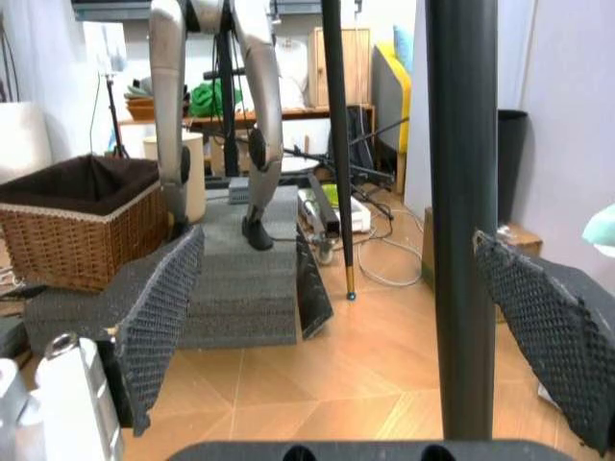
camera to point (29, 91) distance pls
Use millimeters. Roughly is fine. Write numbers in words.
two thousand two hundred thirty millimetres

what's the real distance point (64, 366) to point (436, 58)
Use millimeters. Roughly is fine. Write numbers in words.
two hundred forty-six millimetres

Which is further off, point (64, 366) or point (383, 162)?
point (383, 162)

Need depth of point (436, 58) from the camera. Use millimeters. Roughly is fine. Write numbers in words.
two hundred twenty-four millimetres

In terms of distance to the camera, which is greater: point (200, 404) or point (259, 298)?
point (259, 298)

